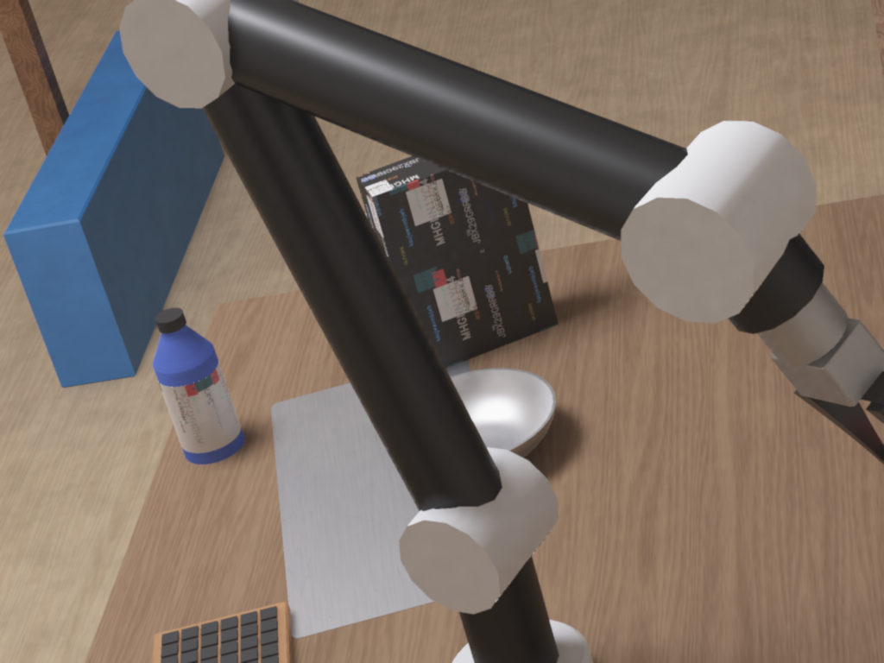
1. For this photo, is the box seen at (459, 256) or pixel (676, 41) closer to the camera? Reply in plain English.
The box seen at (459, 256) is closer.
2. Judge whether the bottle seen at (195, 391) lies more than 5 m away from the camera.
no
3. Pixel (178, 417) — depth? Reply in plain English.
Depth: 2.38 m.
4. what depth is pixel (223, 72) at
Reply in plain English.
Maybe 1.65 m.
